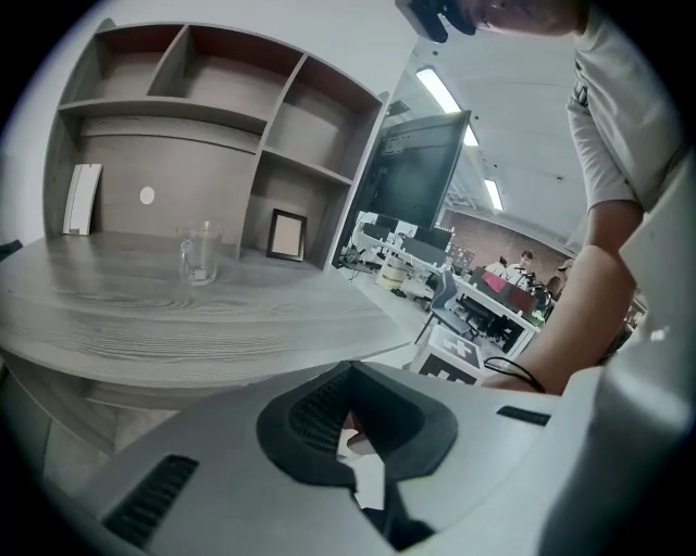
What's the range from the camera to point [470, 310]? Round it. About 229 centimetres.
the camera and point [433, 250] more than 500 centimetres apart? No.
In this picture, how far from the camera is point [257, 304]? Round it. About 25 centimetres.
Let me know the depth of point [330, 135]. Round it. About 43 centimetres.
